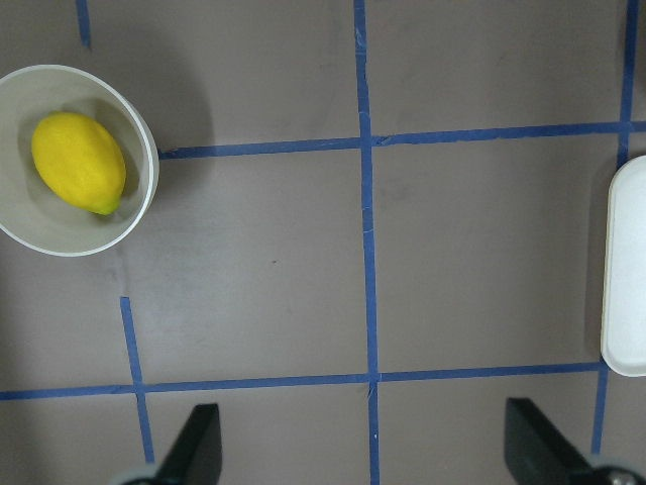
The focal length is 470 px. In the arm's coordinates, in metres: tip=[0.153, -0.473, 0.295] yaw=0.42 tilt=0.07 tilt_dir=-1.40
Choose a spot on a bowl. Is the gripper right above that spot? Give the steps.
Bowl: at (50, 226)
Where the gripper would land: (343, 251)
Offset right in the picture ≈ -0.260 m
Offset up in the picture ≈ 0.033 m
Picture right, in the arm's axes = (cos(yaw), sin(yaw)) = (cos(0.42), sin(0.42)) = (0.913, 0.408)
Picture up, in the arm's axes = (-sin(yaw), cos(yaw)) = (-0.408, 0.913)
Move = offset right × picture right + offset up × picture up = -0.260 × (0.913, 0.408) + 0.033 × (-0.408, 0.913) = (-0.251, -0.076) m
Target = tip + move = (0.153, -0.473) + (-0.251, -0.076) = (-0.098, -0.549) m
Distance to move = √((-0.251)² + (-0.076)²) = 0.262 m
Lined up (within 0.02 m)? 0.262 ≥ 0.02, so no
